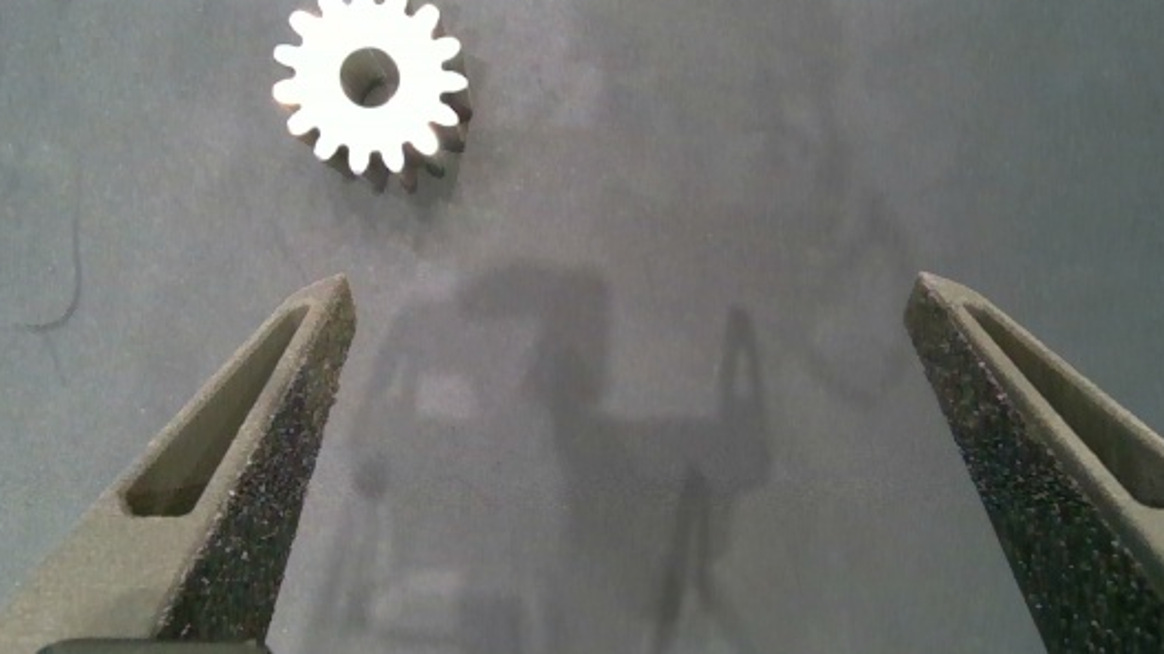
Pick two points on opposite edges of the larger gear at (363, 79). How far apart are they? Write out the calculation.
Actual size ≈ 4.7 cm
Endpoints: (291, 118), (446, 35)
Size in the image = √((446 − 291)² + (118 − 35)²) = 176 px
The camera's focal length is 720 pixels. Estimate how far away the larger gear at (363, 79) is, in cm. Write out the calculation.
Depth = focal length × actual size / size in the image = 720 × 4.7 / 176 = 19.2 cm
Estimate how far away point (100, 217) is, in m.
0.21
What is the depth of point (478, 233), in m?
0.22
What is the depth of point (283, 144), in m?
0.22
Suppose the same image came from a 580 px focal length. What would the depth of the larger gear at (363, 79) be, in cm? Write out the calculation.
Depth = focal length × actual size / size in the image = 580 × 4.7 / 176 = 15.5 cm
